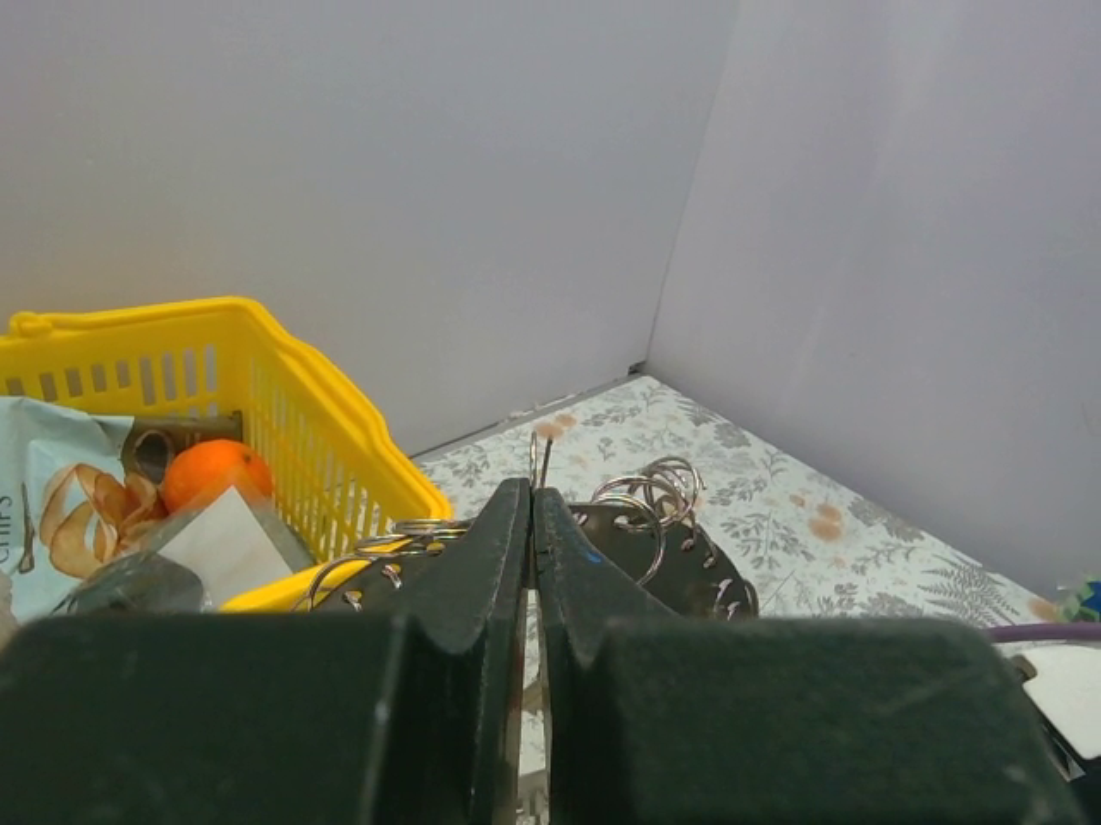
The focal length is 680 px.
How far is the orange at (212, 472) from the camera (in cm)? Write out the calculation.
Actual span ≈ 7.1 cm
Edges: (164, 480), (265, 465)
Span in pixels = sqrt((265 - 164)^2 + (480 - 465)^2) = 102 px
Depth = focal length * actual span / span in pixels = 680 * 7.1 / 102 = 47.3 cm
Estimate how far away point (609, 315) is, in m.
0.974
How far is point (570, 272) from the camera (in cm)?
86.5
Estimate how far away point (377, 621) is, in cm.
3.3
